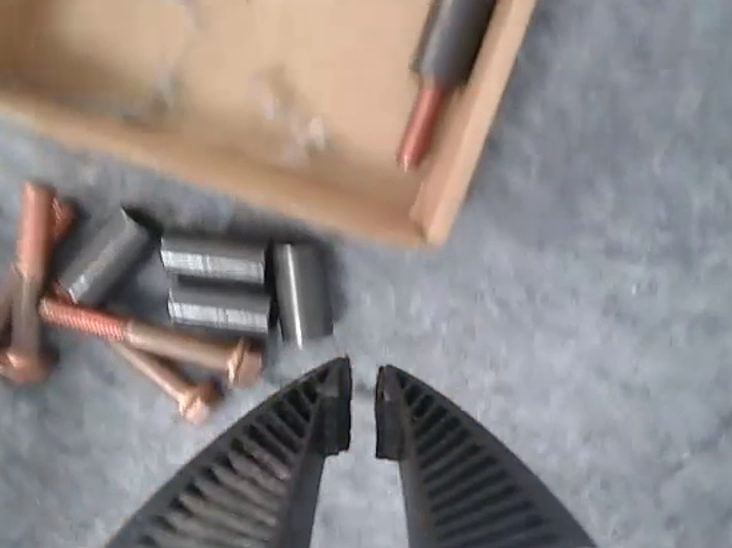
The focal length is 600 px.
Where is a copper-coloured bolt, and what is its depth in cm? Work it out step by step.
Pixel: (239, 362)
Opposite edges: (46, 322), (262, 367)
Apparent span = √((262 − 46)² + (367 − 322)²) = 221 px
Physical span ≈ 8.0 cm
Distance = focal length × physical span ÷ apparent span = 600 × 8.0 ÷ 221 = 21.7 cm
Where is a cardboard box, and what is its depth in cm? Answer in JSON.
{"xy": [203, 72], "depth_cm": 21.1}
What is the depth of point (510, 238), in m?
0.207
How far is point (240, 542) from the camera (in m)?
0.080
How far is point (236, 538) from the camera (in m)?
0.081
